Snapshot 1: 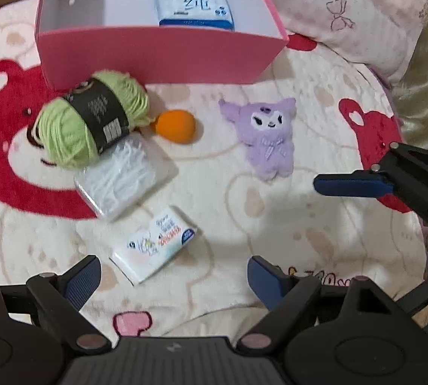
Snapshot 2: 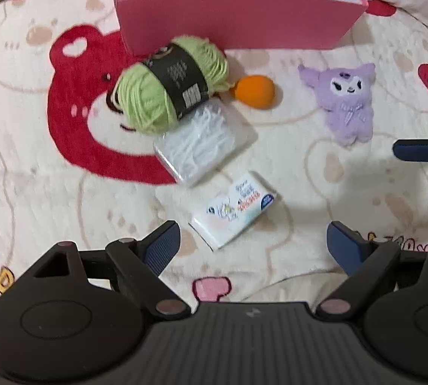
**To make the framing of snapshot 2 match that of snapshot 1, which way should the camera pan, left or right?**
right

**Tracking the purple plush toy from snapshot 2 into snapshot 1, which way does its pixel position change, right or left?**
left

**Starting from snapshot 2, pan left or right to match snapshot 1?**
right

